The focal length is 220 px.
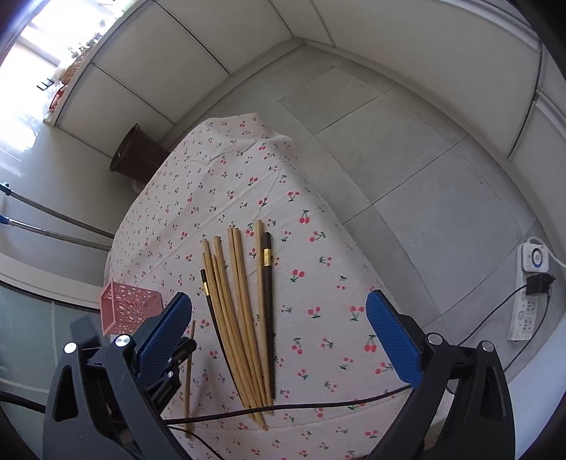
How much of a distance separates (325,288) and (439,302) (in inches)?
12.73

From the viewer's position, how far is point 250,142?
34.3cm

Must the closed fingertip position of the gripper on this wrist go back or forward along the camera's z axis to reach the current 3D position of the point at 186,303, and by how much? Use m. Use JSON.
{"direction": "back", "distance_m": 0.027}

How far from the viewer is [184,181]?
0.388 metres

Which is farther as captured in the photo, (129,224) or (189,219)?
(129,224)

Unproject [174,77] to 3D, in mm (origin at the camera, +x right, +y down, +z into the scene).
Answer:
(-511, -765, 773)

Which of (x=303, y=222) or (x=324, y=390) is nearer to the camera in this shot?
(x=324, y=390)

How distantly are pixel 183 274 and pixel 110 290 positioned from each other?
136 millimetres

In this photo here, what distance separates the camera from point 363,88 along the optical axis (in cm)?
58.7

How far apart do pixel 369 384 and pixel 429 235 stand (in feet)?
1.187

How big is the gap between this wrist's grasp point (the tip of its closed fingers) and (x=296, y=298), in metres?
0.100

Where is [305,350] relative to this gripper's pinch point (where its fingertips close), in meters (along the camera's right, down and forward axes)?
(0.026, 0.083, 0.070)

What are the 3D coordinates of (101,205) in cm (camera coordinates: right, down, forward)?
(-83.3, -13.2, 76.5)

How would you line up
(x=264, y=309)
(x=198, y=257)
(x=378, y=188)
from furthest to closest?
1. (x=378, y=188)
2. (x=198, y=257)
3. (x=264, y=309)

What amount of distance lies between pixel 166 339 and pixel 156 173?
514 mm

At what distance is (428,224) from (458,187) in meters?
0.131

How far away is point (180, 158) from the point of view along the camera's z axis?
435 mm

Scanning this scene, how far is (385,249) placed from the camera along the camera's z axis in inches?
17.07

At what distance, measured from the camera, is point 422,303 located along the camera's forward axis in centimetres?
36.1

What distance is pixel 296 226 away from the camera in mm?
249

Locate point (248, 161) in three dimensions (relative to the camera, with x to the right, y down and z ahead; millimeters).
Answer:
(-48, -113, 327)

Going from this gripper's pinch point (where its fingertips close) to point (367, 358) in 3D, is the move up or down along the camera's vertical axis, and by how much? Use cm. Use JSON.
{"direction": "down", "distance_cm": 8.0}

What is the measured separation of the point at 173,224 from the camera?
1.192 ft

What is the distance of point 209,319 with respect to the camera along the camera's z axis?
0.269 m

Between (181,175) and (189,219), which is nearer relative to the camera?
(189,219)

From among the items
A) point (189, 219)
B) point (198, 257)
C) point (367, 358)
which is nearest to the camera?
point (367, 358)

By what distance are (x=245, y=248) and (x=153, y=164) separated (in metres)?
0.885
